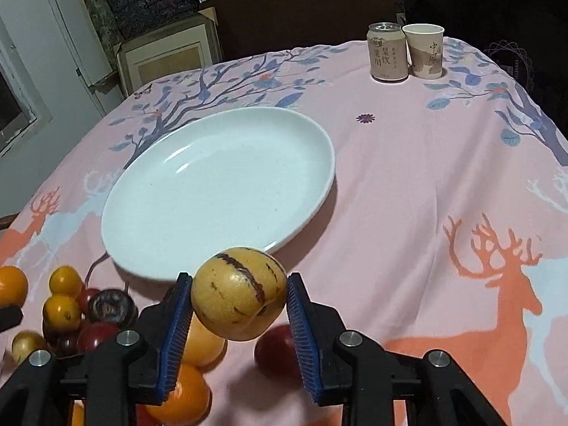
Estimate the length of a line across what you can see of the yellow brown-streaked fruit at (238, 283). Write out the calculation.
Actual size ≈ 3.7 cm
Endpoints: (236, 341), (240, 247)
Apparent size = √((240 − 236)² + (341 − 247)²) = 94 px
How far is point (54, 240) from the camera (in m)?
0.368
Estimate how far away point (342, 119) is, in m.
0.378
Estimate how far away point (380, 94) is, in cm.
40.0
